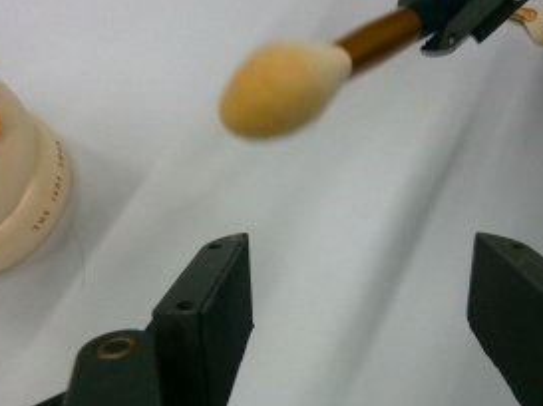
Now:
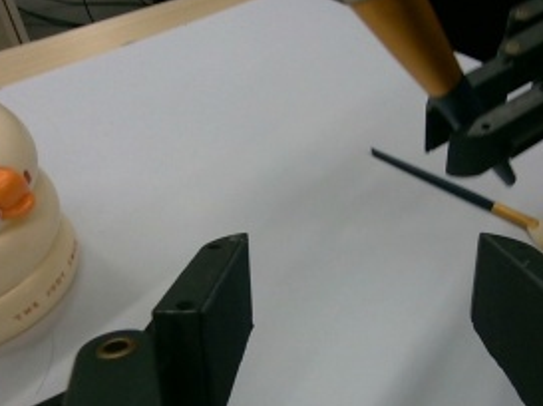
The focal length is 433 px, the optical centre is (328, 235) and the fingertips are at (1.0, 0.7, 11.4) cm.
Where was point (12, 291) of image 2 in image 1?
[20, 206]
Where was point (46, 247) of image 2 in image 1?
[32, 157]
